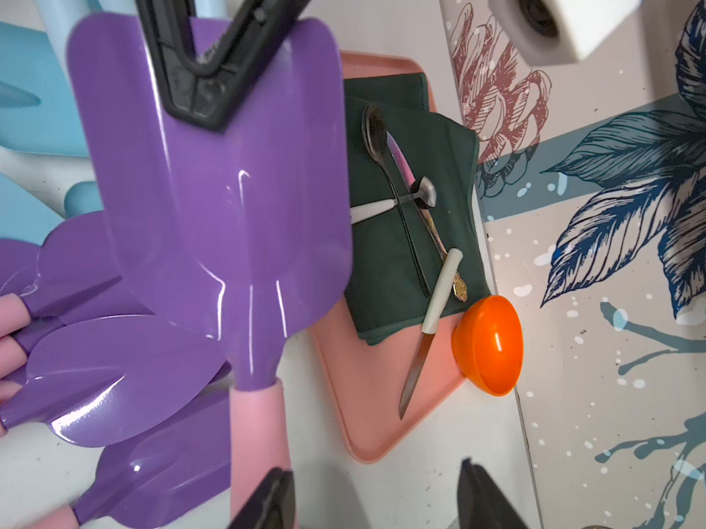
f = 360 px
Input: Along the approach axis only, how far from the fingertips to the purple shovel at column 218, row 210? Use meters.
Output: 0.053
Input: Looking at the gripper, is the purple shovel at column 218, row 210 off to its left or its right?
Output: left
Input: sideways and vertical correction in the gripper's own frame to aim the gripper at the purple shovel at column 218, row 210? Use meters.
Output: 0.052 to the left, then 0.053 up
